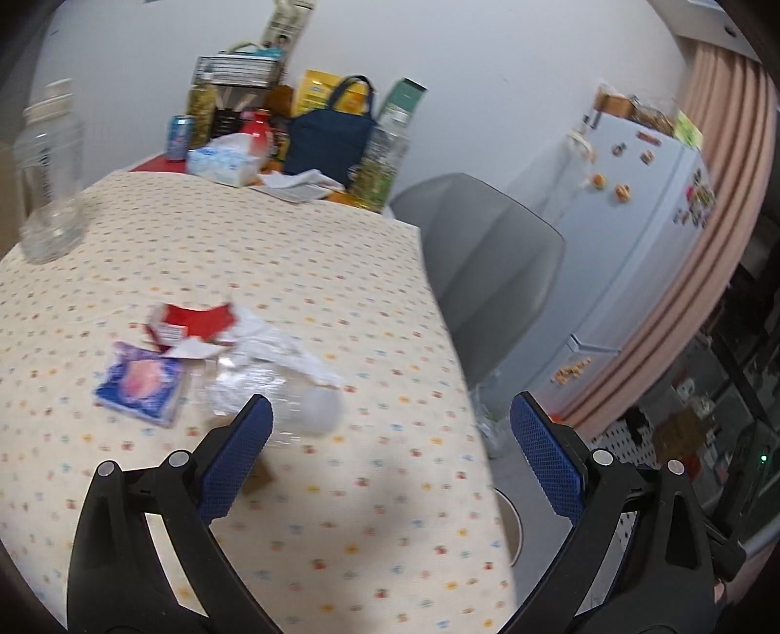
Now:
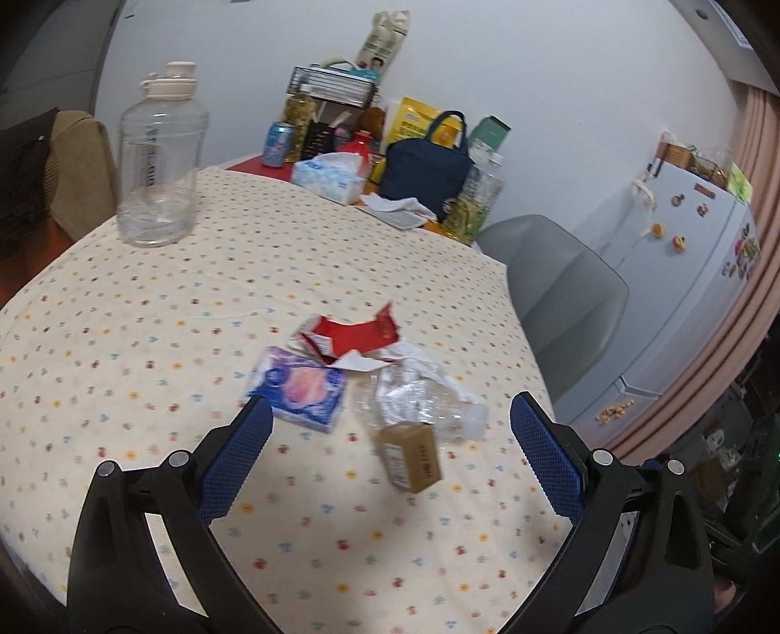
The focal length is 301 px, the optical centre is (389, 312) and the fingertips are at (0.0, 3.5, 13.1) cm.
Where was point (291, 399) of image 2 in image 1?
[126, 394]
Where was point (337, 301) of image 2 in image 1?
[200, 286]
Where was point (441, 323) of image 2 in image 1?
[319, 296]
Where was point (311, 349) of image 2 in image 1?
[153, 341]
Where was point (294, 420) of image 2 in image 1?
[132, 415]
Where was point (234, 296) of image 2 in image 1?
[104, 297]
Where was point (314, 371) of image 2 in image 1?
[149, 363]
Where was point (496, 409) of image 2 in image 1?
[378, 390]
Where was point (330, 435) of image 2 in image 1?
[171, 429]
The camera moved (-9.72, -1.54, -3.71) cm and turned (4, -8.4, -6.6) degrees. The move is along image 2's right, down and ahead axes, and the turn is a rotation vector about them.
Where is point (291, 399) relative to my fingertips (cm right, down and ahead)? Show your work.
Match in image 1: (126, 394)
Lens distortion: too large to triangulate
Depth ~ 20.4 cm
Right of the camera ~ -7.2 cm
Down from the camera ~ 6.3 cm
From the fingertips = (right, down, depth) - fingertips = (-7.2, 6.3, 20.4) - (0.0, 3.5, 13.1) = (-7.2, 2.8, 7.3) cm
Between the fingers? no
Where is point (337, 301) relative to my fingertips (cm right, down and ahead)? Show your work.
Match in image 1: (200, 286)
Lens distortion: too large to triangulate
Depth ~ 34.4 cm
Right of the camera ~ -6.1 cm
Down from the camera ~ -1.3 cm
From the fingertips = (right, down, depth) - fingertips = (-6.1, -1.3, 34.4) - (0.0, 3.5, 13.1) = (-6.1, -4.8, 21.3) cm
Between the fingers? no
